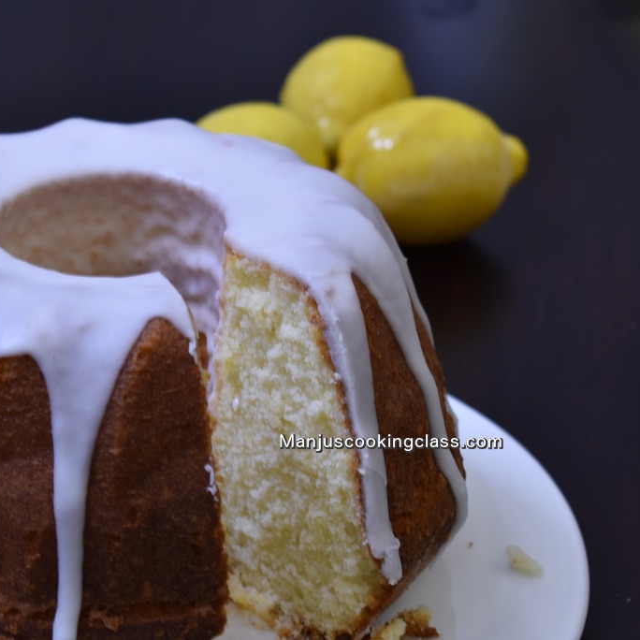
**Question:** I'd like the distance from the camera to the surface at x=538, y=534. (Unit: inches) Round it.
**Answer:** 22 in.

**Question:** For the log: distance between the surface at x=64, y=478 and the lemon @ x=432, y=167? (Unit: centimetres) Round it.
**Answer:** 28 cm.

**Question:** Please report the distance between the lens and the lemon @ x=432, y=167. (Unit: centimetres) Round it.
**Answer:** 71 cm.

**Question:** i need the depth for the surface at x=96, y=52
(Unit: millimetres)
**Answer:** 971 mm.

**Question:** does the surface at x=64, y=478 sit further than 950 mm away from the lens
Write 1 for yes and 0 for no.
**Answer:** 0

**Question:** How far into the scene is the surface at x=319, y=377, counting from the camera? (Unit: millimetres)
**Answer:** 503 mm.

